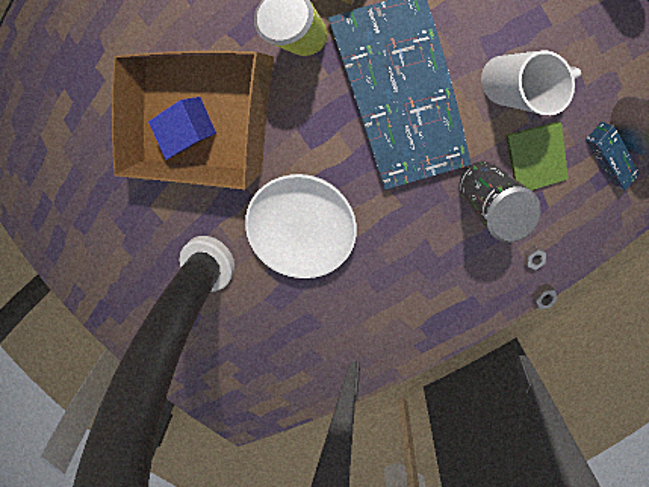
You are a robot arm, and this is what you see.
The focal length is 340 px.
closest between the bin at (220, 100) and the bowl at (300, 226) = the bin
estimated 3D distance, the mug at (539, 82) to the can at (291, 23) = 0.296 m
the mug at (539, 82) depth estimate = 0.316 m
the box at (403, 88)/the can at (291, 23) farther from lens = the box
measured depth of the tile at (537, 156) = 0.383 m
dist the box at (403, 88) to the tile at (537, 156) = 0.210 m
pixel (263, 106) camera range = 0.389 m
